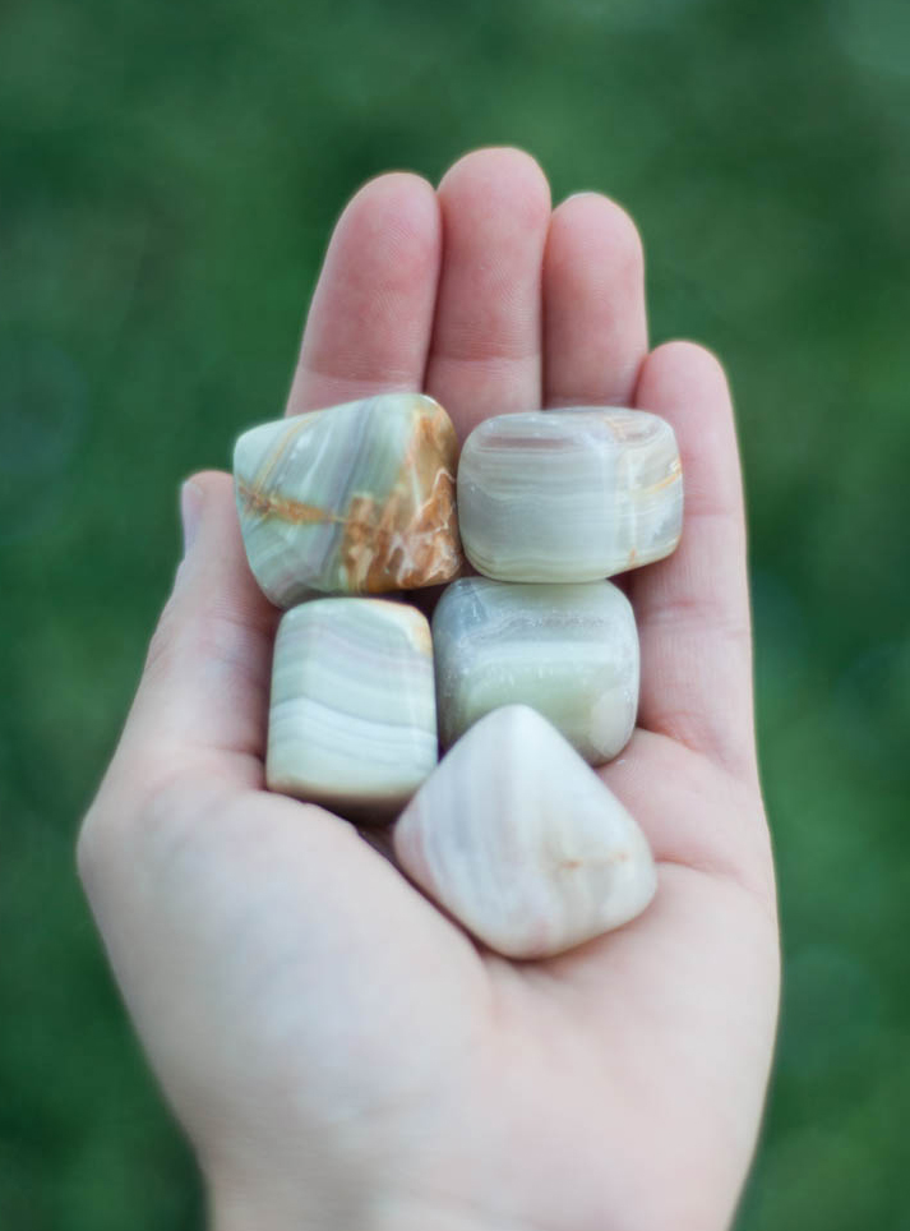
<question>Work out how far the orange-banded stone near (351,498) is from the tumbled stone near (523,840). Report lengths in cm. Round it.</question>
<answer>Best guess: 6 cm.</answer>
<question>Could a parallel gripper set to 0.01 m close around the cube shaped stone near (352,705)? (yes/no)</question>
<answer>no</answer>
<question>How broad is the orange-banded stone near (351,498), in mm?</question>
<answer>Looks like 31 mm.</answer>
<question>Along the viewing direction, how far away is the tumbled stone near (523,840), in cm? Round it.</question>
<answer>Somewhere near 25 cm.</answer>
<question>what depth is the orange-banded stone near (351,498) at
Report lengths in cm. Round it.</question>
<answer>Roughly 27 cm.</answer>
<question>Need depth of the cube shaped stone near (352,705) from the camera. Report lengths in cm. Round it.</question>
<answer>About 26 cm from the camera.</answer>
